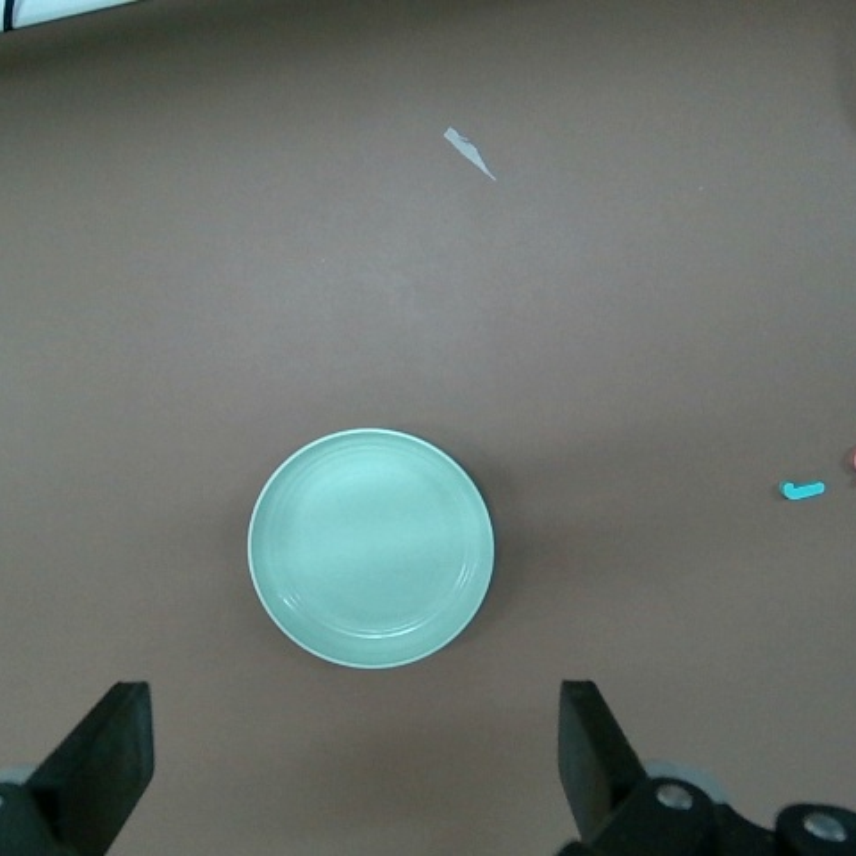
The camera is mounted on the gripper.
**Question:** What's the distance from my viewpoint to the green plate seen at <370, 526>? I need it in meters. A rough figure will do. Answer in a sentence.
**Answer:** From where the picture was taken, the green plate seen at <370, 526> is about 0.57 m away.

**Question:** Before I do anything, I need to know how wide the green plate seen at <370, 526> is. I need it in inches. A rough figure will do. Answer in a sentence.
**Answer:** The green plate seen at <370, 526> has a width of 8 in.

